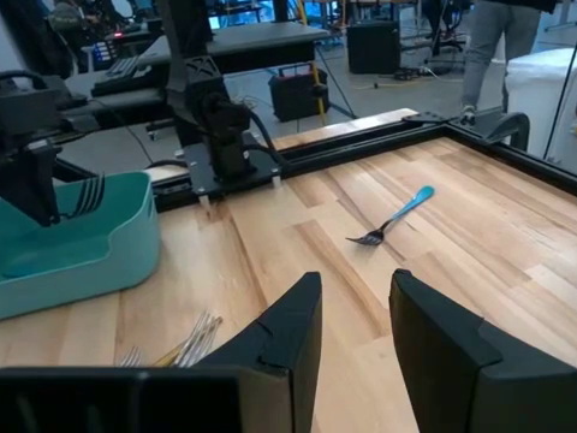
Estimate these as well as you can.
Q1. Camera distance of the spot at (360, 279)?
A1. 37.8 cm.

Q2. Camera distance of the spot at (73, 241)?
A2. 51.3 cm.

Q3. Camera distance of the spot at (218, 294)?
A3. 39.5 cm.

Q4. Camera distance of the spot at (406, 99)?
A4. 350.7 cm.

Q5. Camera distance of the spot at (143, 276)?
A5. 42.4 cm.

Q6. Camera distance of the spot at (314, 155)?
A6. 61.7 cm.

